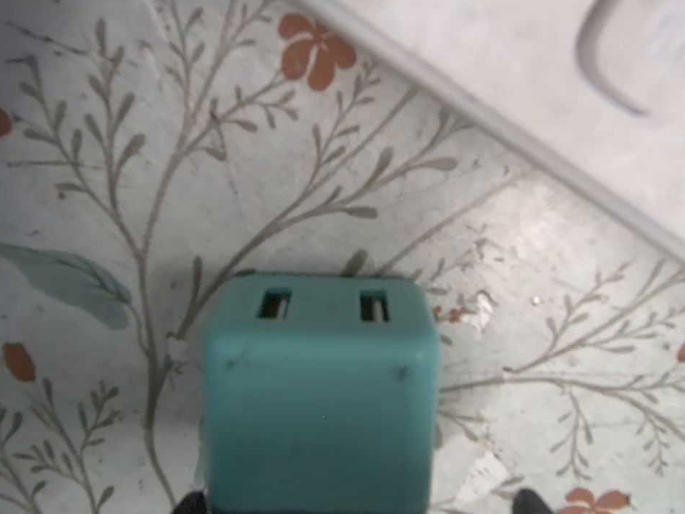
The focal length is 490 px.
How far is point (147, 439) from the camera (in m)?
0.115
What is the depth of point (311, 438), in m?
0.081
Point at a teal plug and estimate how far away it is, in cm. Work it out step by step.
Pixel: (321, 351)
Edge pixels: (206, 416), (434, 420)
Size in pixels = √((434 - 206)² + (420 - 416)²) = 228 px
Real size ≈ 3.8 cm
Distance from the camera = focal length × real size / size in pixels = 490 × 3.8 / 228 = 8.2 cm
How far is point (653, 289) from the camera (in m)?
0.103
